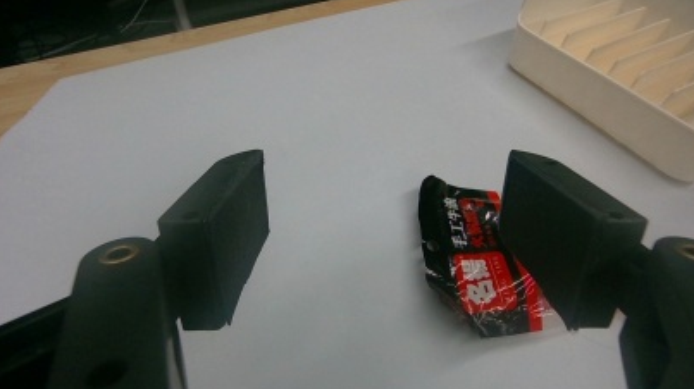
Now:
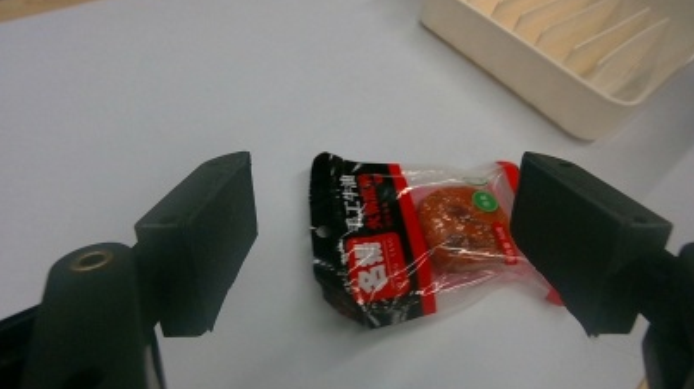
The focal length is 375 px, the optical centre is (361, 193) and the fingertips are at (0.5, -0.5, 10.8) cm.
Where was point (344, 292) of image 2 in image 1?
[455, 301]
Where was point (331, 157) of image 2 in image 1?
[437, 180]
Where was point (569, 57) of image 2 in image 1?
[668, 100]
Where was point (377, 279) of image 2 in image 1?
[486, 292]
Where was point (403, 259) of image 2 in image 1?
[510, 276]
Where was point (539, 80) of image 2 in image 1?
[635, 120]
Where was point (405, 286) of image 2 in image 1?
[513, 301]
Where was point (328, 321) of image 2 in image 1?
[438, 327]
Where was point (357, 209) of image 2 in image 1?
[461, 228]
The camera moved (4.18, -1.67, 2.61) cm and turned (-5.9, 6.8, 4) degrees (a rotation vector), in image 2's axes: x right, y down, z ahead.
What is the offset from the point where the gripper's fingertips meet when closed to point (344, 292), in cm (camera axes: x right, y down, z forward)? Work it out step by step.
Match in image 1: (455, 301)
Lens distortion: small
Corrected for the turn = (455, 301) rotated by (5.9, -6.8, -4) degrees = (413, 253)
Disparity in x = 413 - 344 = 69 px
Pixels from centre = 413 - 361 = 52 px
Depth = (focal length · move right - pixels from centre · move ahead) / disparity = (375 · 4.18 - 52 · 2.61) / 69 = (1567.5 - 135.72) / 69 = 1431.78 / 69 = 20.8 cm
Right of the camera = (x - centre x) · depth / focal length = (344 - 361) · 20.8 / 375 = -0.9 cm
Down from the camera = (y - centre y) · depth / focal length = (292 - 193) · 20.8 / 375 = 5.5 cm
Offset = (right, down, depth) - fingertips = (-0.9, 5.5, 20.8) - (0.5, -0.5, 10.8) = (-1.4, 6.0, 10.0) cm
Between the fingers? no
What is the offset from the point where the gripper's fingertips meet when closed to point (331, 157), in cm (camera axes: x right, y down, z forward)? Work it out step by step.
Match in image 1: (437, 180)
Lens distortion: small
Corrected for the turn = (437, 180) rotated by (5.9, -6.8, -4) degrees = (390, 138)
Disparity in x = 390 - 331 = 59 px
Pixels from centre = 390 - 361 = 29 px
Depth = (focal length · move right - pixels from centre · move ahead) / disparity = (375 · 4.18 - 29 · 2.61) / 59 = (1567.5 - 75.69) / 59 = 1491.81 / 59 = 25.3 cm
Right of the camera = (x - centre x) · depth / focal length = (331 - 361) · 25.3 / 375 = -2.0 cm
Down from the camera = (y - centre y) · depth / focal length = (157 - 193) · 25.3 / 375 = -2.4 cm
Offset = (right, down, depth) - fingertips = (-2.0, -2.4, 25.3) - (0.5, -0.5, 10.8) = (-2.5, -1.9, 14.5) cm
Between the fingers? no
